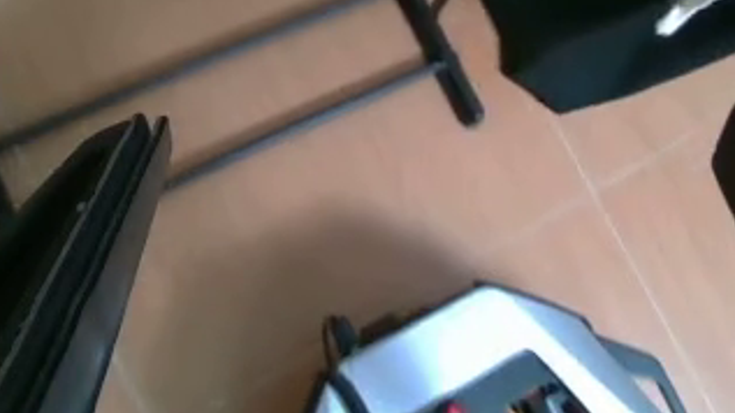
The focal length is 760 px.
From the lens, the spot at pixel (202,38) is about 1.21 m away.
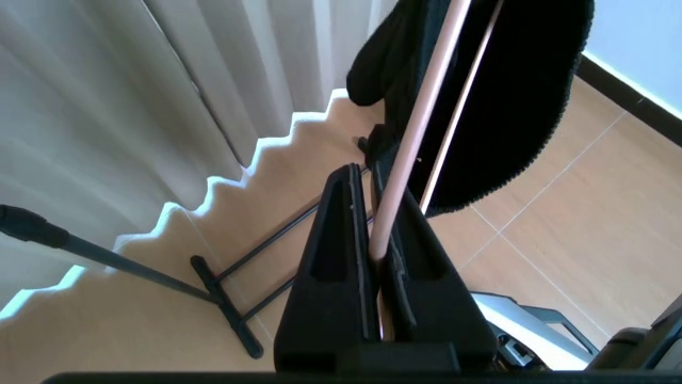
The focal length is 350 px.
From the lens, the spot at pixel (603,148) is about 1.33 m away.
